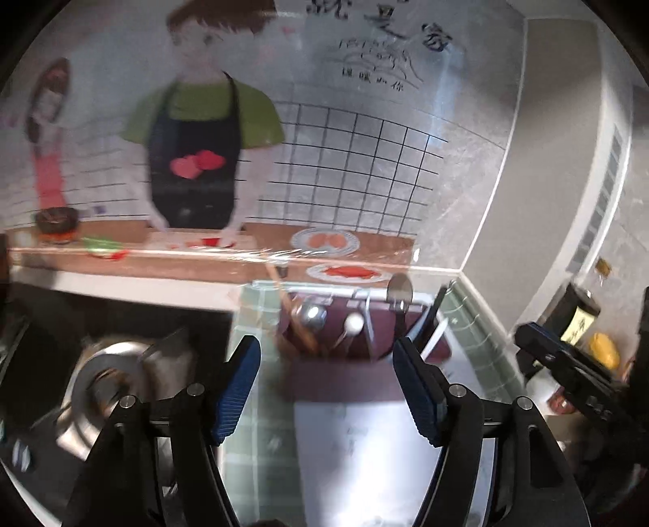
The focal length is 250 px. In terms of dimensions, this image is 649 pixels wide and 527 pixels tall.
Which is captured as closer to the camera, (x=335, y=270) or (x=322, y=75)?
(x=322, y=75)

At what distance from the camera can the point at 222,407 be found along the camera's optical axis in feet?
0.23

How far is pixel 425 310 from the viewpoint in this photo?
29.2cm

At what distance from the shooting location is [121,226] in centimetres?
34.3

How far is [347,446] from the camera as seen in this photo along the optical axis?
0.793 ft

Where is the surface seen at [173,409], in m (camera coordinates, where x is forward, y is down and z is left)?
(0.062, 0.044, 0.050)

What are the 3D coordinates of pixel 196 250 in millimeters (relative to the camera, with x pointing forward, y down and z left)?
(402, -42, 229)

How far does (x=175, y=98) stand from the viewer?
0.803 feet

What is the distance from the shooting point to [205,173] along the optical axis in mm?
327

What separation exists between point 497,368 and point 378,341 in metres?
0.26

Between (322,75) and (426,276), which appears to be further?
(426,276)

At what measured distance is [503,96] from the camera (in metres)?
0.28

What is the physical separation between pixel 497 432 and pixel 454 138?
1.402ft

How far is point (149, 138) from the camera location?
27.2 centimetres

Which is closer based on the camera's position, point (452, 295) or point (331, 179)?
point (331, 179)

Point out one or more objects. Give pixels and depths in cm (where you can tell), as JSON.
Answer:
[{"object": "cartoon wall poster", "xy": [194, 121], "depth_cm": 27.5}, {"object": "shiny metal spoon", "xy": [312, 315], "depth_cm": 27.6}, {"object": "green tiled counter", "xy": [259, 320], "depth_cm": 37.8}, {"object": "white plastic handle", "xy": [434, 338], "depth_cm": 26.7}, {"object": "steel pot", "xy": [109, 389]}, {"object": "dark maroon utensil holder", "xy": [357, 345], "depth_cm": 28.1}]

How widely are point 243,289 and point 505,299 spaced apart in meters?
0.48

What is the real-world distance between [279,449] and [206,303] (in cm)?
26.3
